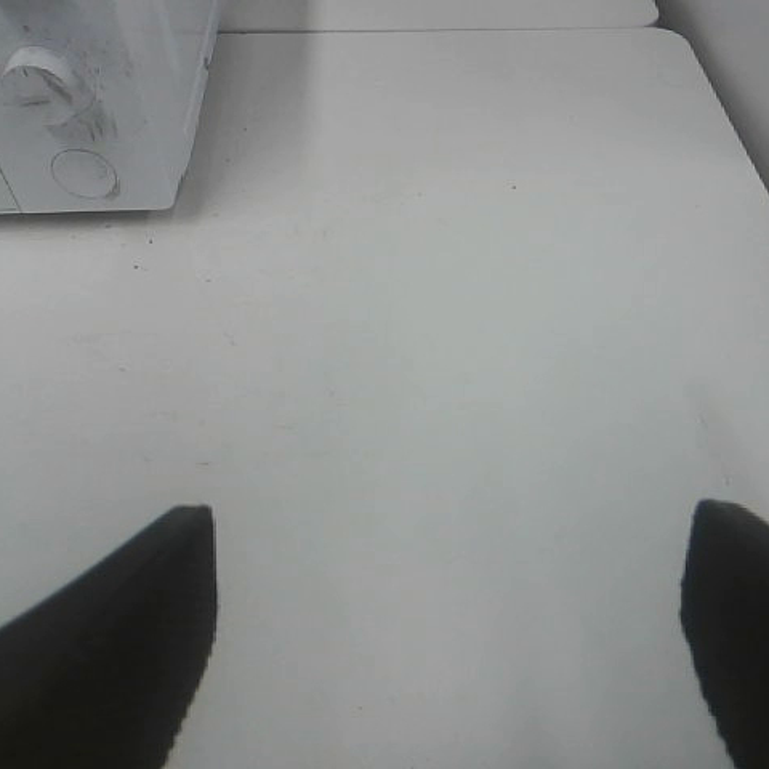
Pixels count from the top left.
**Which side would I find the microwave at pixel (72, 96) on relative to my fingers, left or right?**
left

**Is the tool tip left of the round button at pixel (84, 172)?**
no

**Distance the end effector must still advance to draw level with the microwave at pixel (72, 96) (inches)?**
13.7 inches

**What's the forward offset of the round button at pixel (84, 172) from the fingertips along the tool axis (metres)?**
0.390 metres

